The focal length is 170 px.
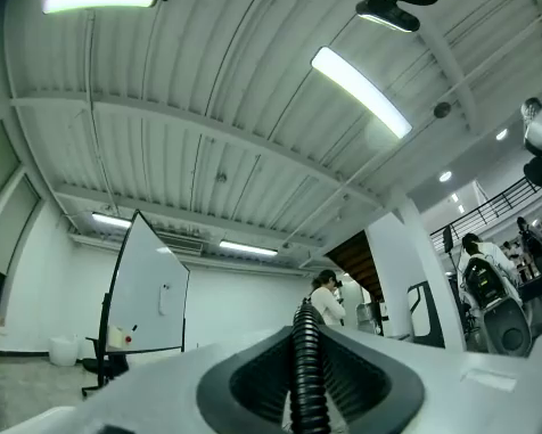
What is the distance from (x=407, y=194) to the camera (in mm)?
2216

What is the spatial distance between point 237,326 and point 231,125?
12.663 ft

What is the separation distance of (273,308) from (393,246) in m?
3.214

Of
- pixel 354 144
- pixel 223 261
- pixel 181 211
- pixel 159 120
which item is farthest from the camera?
pixel 223 261

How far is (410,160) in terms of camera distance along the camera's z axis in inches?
79.35

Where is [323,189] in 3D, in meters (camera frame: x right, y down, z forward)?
(0.817, -0.444, 2.623)

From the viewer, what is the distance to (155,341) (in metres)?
1.053

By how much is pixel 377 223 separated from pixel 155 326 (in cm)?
356.0

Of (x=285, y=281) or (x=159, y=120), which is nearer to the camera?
(x=159, y=120)

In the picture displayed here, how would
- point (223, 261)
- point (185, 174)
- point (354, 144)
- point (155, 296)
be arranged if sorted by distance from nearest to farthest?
point (155, 296) → point (354, 144) → point (185, 174) → point (223, 261)

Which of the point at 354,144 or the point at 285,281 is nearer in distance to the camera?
the point at 354,144

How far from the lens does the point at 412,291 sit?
6.573 ft

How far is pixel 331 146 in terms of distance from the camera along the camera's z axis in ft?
6.641

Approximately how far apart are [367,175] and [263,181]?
155.1cm

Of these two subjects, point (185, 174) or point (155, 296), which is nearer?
point (155, 296)

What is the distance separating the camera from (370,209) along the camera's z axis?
2743 mm

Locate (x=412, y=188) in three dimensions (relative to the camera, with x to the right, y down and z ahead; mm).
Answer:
(2115, -514, 2102)

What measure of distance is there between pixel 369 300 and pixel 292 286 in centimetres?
251.7

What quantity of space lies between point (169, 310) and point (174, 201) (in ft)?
6.197

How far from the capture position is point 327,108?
1.665 metres

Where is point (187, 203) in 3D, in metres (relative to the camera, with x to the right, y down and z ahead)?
(-1.398, -0.250, 2.845)

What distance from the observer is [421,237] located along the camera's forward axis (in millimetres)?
1788

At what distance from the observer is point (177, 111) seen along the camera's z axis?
63.76 inches
